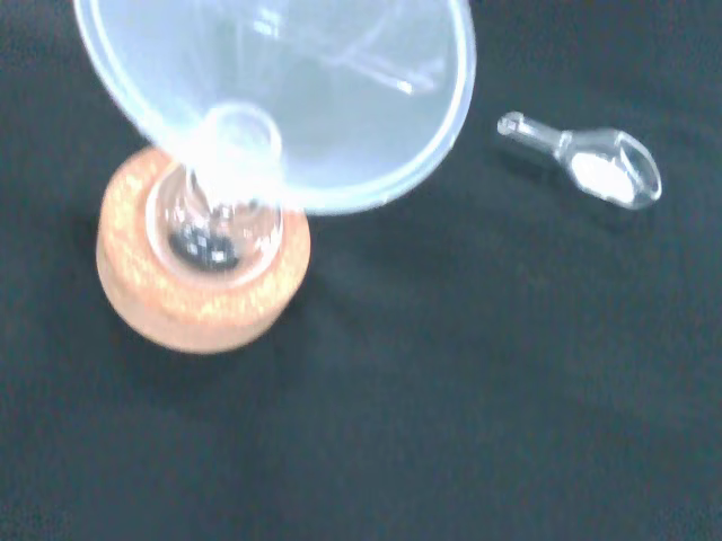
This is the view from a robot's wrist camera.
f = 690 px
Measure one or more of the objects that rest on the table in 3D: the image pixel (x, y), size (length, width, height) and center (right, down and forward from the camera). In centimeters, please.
- round cork stand: [170, 312]; [7.7, 6.2, 3.1]; [-6.4, -0.2, 26.7] cm

